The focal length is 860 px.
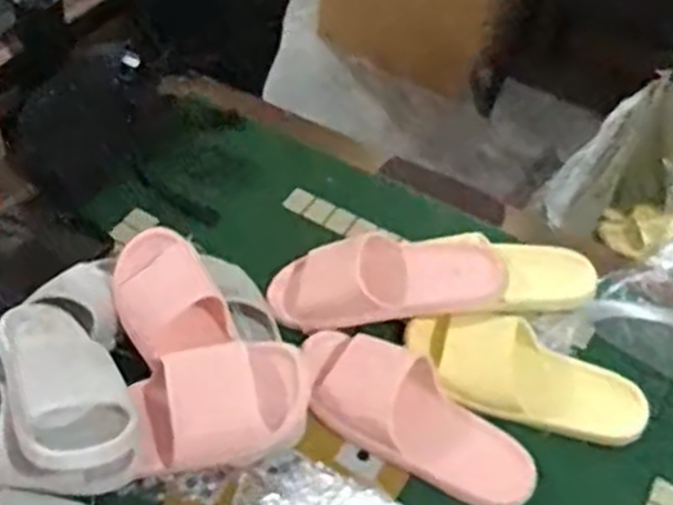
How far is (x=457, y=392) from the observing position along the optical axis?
35.69 inches

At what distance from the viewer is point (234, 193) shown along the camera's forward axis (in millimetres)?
1084

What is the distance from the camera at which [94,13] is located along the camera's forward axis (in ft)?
4.018

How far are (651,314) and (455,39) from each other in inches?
58.60

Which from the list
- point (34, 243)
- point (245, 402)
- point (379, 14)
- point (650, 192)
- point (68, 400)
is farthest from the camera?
point (379, 14)

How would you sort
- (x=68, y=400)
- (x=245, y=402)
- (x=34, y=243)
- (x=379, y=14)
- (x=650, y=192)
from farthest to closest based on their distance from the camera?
(x=379, y=14) > (x=650, y=192) > (x=34, y=243) > (x=245, y=402) > (x=68, y=400)

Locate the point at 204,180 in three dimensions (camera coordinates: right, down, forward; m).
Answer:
(-0.169, -0.092, 1.085)

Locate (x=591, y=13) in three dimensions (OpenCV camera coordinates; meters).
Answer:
(0.605, -0.578, 2.178)

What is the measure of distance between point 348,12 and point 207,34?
1.090 meters

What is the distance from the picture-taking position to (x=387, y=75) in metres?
2.423

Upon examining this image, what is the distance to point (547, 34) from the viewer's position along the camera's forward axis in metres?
2.236

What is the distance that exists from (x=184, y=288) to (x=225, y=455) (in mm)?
163

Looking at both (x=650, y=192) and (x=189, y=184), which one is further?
(x=650, y=192)

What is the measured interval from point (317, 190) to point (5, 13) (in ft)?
1.502

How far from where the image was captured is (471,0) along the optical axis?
2.273 metres

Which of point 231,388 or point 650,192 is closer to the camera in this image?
point 231,388

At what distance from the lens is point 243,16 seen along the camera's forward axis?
1.359 m

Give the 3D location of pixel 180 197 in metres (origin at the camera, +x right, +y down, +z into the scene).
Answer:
(-0.197, -0.069, 1.064)

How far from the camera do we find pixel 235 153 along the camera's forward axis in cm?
113.2

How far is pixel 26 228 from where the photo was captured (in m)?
0.999

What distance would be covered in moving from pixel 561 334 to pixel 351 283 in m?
0.237

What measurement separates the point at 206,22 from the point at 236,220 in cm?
46.2

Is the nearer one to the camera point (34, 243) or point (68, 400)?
point (68, 400)
